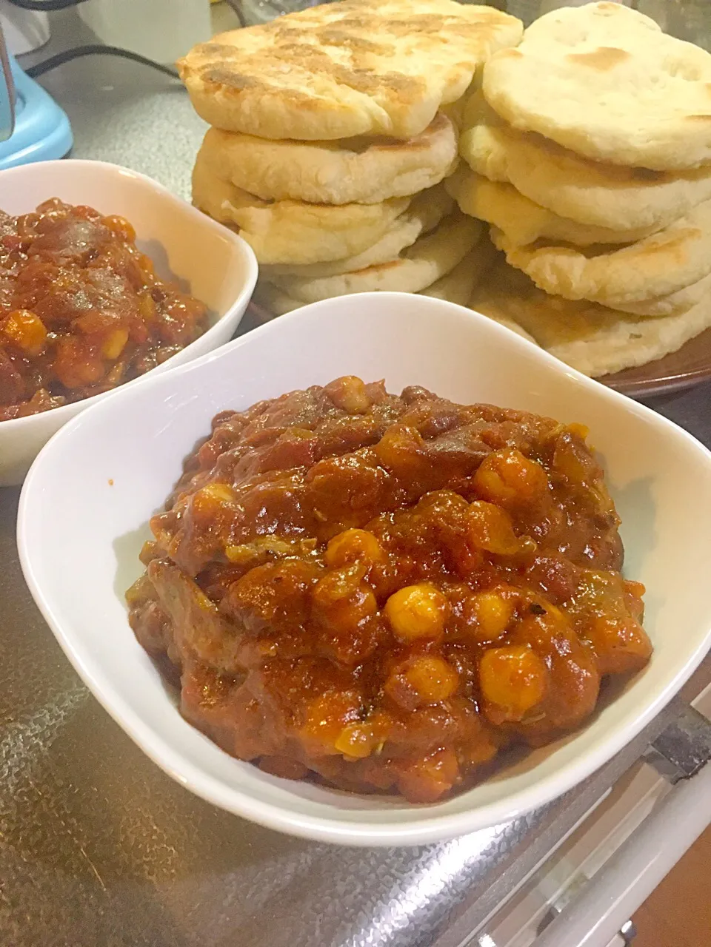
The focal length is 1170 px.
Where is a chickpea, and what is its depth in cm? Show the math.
Position in the image: (510, 479)
Edges: (474, 476), (547, 481)
Apparent size = sqrt((547 - 474)^2 + (481 - 476)^2) = 73 px
Actual size: about 1.5 cm
Depth = focal length * actual size / apparent size = 1170 * 1.5 / 73 = 24.0 cm
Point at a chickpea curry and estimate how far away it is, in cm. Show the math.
Position in the image: (389, 585)
Edges: (135, 585), (643, 589)
Apparent size = sqrt((643 - 135)^2 + (589 - 585)^2) = 508 px
Actual size: about 10.4 cm
Depth = focal length * actual size / apparent size = 1170 * 10.4 / 508 = 24.0 cm
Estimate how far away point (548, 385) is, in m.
0.299
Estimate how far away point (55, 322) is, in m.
0.319
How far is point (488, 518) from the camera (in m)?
0.239
